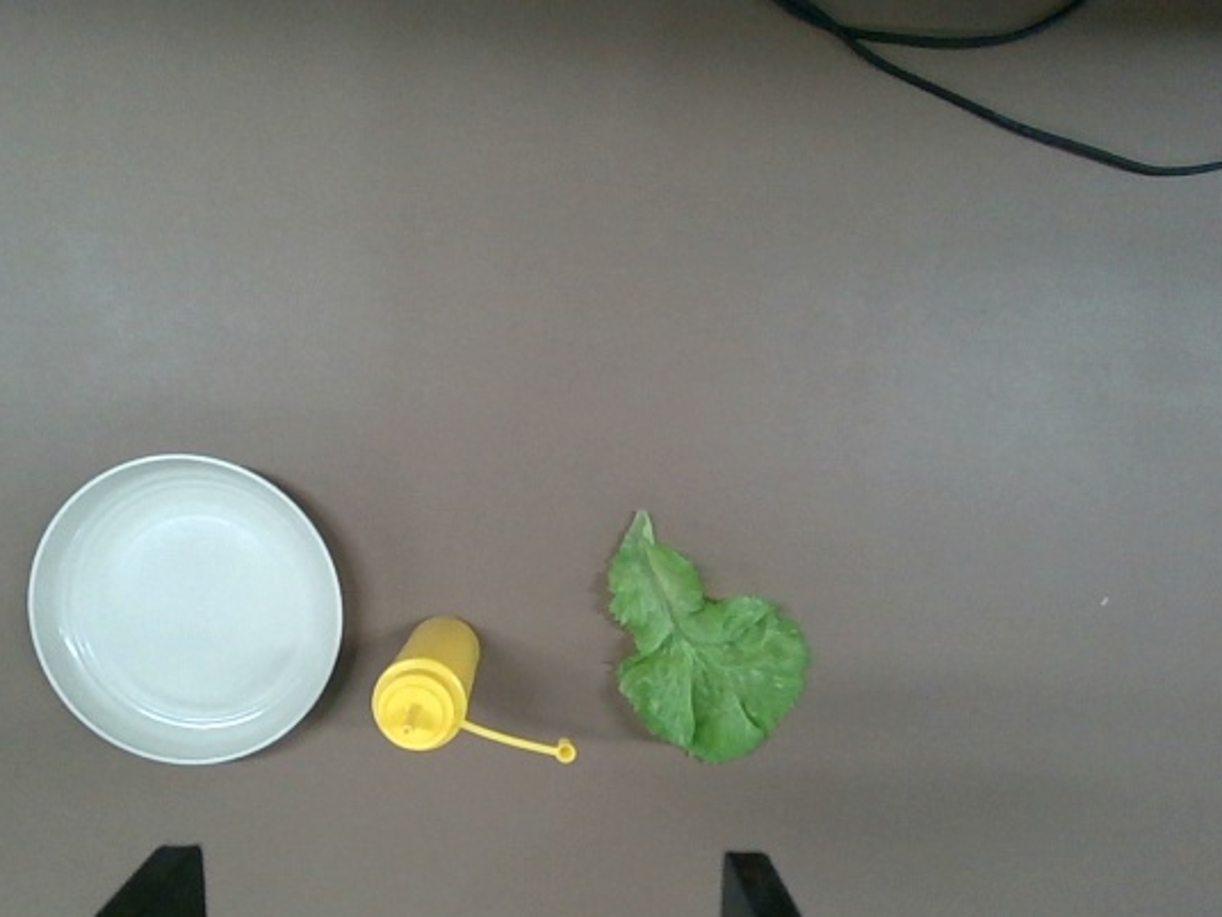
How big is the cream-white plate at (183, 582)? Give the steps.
Real size ≈ 19.8 cm
Opposite edges: (28, 609), (340, 609)
Size in the image = 340 - 28 = 312 px
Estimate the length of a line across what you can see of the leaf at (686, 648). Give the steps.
Real size ≈ 13.9 cm
Opposite edges: (612, 596), (783, 717)
Size in the image = √((783 - 612)² + (717 - 596)²) = 209 px
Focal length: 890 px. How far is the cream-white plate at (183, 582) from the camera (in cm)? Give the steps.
Distance = focal length × real size / size in the image = 890 × 19.8 / 312 = 56.5 cm
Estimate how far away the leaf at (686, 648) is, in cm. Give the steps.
Distance = focal length × real size / size in the image = 890 × 13.9 / 209 = 59.2 cm
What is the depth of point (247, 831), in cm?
59.9
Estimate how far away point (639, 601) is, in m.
0.565
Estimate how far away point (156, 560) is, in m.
0.571
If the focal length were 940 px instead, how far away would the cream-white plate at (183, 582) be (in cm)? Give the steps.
Distance = focal length × real size / size in the image = 940 × 19.8 / 312 = 59.7 cm
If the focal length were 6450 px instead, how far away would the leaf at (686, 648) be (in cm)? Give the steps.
Distance = focal length × real size / size in the image = 6450 × 13.9 / 209 = 429.0 cm
